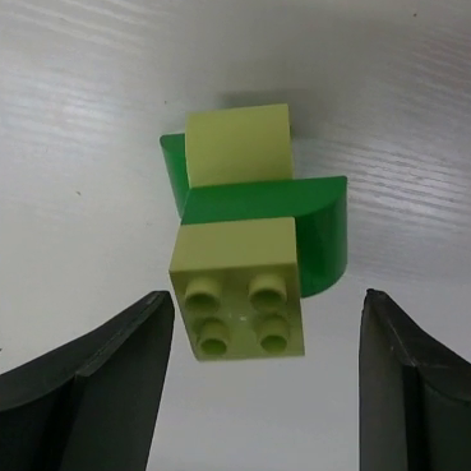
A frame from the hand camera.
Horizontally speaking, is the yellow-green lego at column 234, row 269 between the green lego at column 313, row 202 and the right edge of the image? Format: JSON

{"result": "no"}

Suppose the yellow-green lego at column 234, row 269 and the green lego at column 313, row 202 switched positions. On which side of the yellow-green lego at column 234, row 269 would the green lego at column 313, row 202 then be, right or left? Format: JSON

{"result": "left"}

